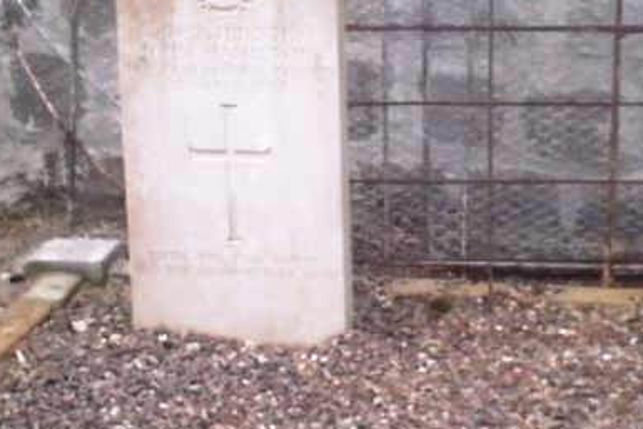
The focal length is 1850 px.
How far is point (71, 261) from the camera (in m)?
5.402
